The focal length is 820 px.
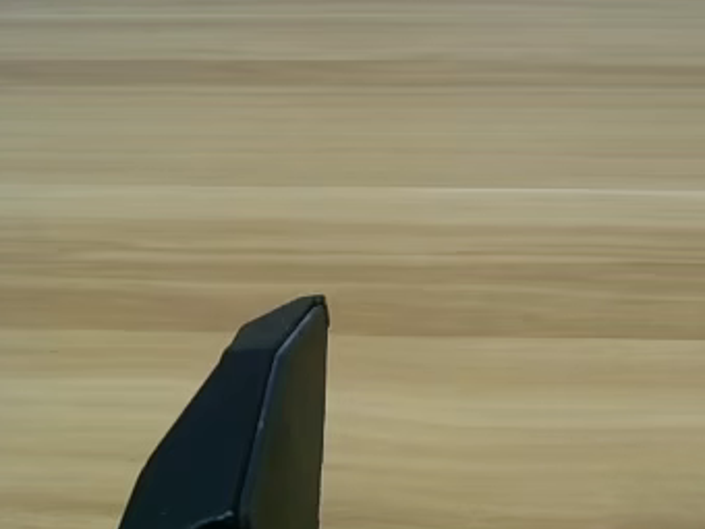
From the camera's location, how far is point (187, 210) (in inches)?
11.75

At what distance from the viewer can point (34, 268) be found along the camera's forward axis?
0.28 metres

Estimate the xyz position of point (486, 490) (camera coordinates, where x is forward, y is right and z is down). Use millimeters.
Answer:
(191, 32, 54)

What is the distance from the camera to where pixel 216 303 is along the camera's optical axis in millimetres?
255

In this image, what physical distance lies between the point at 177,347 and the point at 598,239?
13.6 cm

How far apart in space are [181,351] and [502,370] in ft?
0.30

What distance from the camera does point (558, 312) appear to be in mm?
238

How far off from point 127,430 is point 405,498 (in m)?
0.08

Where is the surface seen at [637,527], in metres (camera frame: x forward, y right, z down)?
(0.178, 0.065, 0.060)

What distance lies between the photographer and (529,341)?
0.755ft

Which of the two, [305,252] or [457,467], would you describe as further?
[305,252]

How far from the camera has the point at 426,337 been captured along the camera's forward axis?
0.772 ft

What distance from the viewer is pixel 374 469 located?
0.653ft

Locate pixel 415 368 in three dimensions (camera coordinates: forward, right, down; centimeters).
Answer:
(22.6, 1.8, 2.9)

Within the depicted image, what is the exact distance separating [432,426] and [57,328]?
120 millimetres

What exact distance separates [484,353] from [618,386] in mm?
38

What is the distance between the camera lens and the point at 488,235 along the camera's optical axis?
0.27 m

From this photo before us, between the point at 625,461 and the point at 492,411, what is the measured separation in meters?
0.04

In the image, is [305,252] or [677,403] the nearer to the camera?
[677,403]

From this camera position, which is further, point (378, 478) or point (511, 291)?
point (511, 291)

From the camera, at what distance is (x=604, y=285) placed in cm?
24.7
